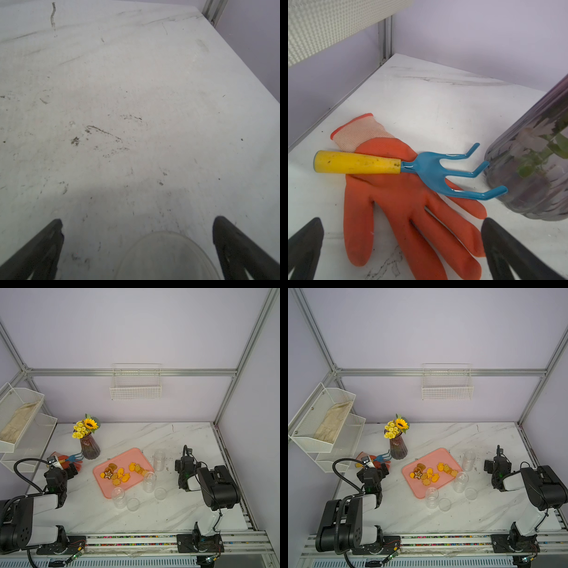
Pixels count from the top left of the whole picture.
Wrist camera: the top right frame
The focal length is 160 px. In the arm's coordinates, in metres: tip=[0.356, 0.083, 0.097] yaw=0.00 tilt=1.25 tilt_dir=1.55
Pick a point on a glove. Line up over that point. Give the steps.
Glove: pixel (402, 206)
Where the gripper would land: (399, 256)
Gap right in the picture ≈ 0.002 m
Gap up in the picture ≈ 0.037 m
Picture right, in the arm's axes = (cos(yaw), sin(yaw)) = (cos(0.00), sin(0.00)) = (1.000, 0.000)
Picture up, in the arm's axes = (-sin(yaw), cos(yaw)) = (0.000, 1.000)
Move = gap right * picture right + gap up * picture up = 0.002 * (1.000, 0.000) + 0.037 * (0.000, 1.000) = (0.002, 0.037) m
Target = tip + move = (0.356, 0.083) + (0.002, 0.037) = (0.358, 0.120) m
Length of the move = sqrt(0.002^2 + 0.037^2) = 0.037 m
Lined up already (within 0.02 m)? 0.037 >= 0.02, so no
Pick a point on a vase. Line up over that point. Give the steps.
Vase: pixel (562, 150)
Where the gripper would land: (399, 256)
Gap right in the picture ≈ 0.126 m
Gap up in the picture ≈ 0.051 m
Picture right, in the arm's axes = (cos(yaw), sin(yaw)) = (cos(0.00), sin(0.00)) = (1.000, 0.000)
Picture up, in the arm's axes = (-sin(yaw), cos(yaw)) = (0.000, 1.000)
Move = gap right * picture right + gap up * picture up = 0.126 * (1.000, 0.000) + 0.051 * (0.000, 1.000) = (0.126, 0.051) m
Target = tip + move = (0.356, 0.083) + (0.126, 0.051) = (0.482, 0.134) m
Length of the move = sqrt(0.126^2 + 0.051^2) = 0.136 m
Lined up already (within 0.02 m)? 0.136 >= 0.02, so no
